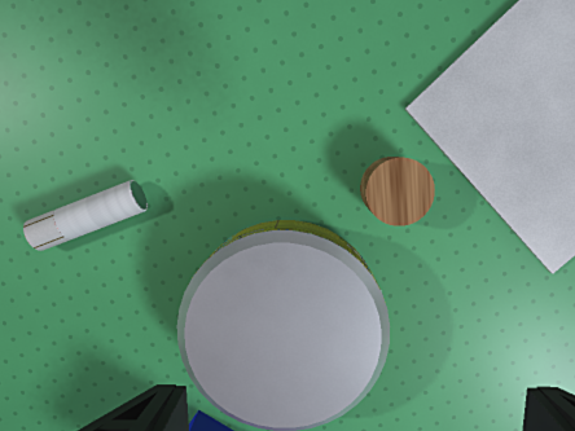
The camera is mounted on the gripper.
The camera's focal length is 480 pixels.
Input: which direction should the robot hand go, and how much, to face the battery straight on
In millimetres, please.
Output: Just 103 millimetres left and 24 millimetres up.
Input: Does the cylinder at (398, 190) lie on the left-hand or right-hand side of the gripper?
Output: I'd say right.
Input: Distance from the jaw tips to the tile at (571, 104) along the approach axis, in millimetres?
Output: 119 millimetres.
